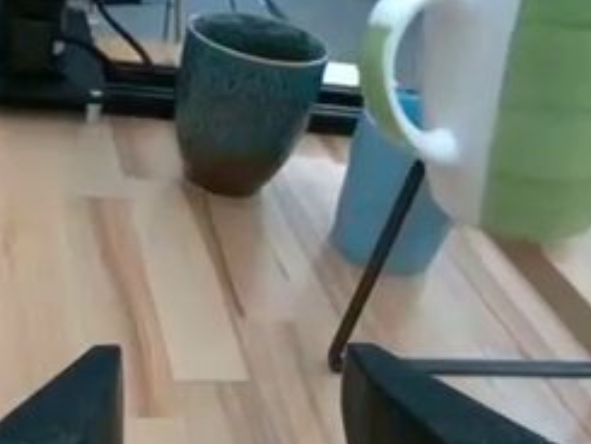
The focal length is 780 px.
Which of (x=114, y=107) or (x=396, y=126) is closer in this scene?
(x=396, y=126)

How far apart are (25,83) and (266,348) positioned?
1.009ft

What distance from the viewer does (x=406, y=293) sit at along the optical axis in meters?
0.531

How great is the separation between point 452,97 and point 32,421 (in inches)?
8.92

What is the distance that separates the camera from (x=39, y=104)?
1.979ft

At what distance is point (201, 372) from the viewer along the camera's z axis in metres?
0.410

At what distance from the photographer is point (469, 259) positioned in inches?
23.27

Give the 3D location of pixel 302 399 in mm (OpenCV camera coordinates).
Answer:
(2, 93, 416)

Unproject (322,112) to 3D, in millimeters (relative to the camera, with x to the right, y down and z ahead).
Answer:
(20, -96, 706)

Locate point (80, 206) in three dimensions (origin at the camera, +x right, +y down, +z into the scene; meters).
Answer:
(-0.144, -0.011, 0.512)

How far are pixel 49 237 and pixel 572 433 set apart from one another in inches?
12.67

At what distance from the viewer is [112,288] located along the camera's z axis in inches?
17.64

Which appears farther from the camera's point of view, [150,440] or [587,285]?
[150,440]

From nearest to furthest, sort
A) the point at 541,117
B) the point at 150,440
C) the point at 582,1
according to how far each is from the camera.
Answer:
1. the point at 582,1
2. the point at 541,117
3. the point at 150,440

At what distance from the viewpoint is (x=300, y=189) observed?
2.019ft

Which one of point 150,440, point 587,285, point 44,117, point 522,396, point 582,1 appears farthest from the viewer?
point 44,117

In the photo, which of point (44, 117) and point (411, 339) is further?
point (44, 117)

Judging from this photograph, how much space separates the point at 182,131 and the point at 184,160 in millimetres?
25

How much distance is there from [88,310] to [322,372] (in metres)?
0.134

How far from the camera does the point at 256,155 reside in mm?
548

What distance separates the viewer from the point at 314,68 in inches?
20.82

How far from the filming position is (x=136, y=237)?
1.637 ft

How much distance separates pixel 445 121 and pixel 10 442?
23.3 centimetres
